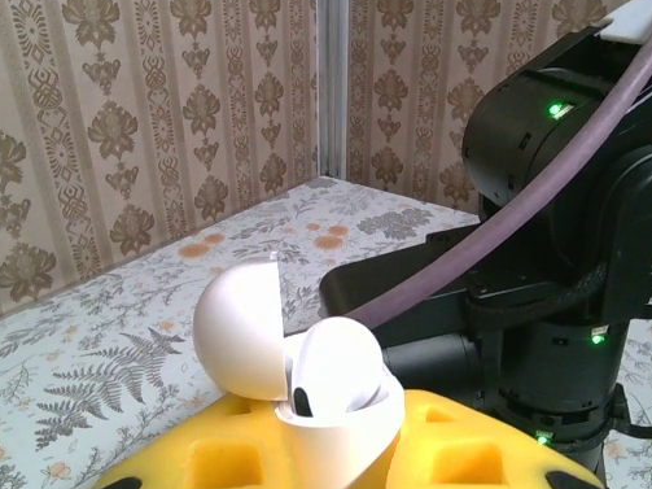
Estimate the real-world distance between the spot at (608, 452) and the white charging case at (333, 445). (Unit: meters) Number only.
0.405
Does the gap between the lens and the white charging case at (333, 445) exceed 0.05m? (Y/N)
Y
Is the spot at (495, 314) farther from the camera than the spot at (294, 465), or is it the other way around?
spot at (495, 314)
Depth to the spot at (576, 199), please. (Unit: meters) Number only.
0.155
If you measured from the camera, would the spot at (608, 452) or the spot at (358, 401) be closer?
spot at (358, 401)
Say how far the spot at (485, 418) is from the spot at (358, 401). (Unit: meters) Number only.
0.020
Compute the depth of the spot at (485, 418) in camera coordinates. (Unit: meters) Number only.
0.077
